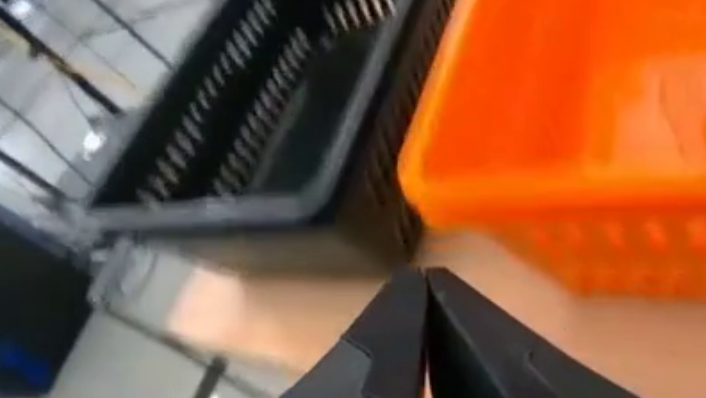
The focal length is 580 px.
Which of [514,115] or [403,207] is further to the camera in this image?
[403,207]

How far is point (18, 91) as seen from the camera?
2925mm

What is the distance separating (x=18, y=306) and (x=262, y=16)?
204.7 cm

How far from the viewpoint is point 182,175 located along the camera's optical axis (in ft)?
0.758

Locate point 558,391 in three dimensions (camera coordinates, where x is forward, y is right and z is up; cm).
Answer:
(6.0, 2.2, -2.0)

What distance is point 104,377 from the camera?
6.403 feet

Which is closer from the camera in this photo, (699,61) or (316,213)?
(316,213)

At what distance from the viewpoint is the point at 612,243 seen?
0.115 m

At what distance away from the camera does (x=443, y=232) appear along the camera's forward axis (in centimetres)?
19.1

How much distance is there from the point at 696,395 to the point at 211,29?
0.714ft

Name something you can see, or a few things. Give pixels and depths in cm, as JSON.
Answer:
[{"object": "orange-red basket", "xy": [685, 88], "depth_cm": 16.7}]

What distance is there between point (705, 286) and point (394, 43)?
10.0 cm

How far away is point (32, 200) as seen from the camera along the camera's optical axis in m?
2.450

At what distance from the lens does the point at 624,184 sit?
98mm

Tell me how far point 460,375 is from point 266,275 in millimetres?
156

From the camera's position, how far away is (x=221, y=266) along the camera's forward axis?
227mm

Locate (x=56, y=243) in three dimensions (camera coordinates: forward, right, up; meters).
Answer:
(2.134, -1.085, -0.163)

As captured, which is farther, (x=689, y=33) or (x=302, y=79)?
(x=302, y=79)
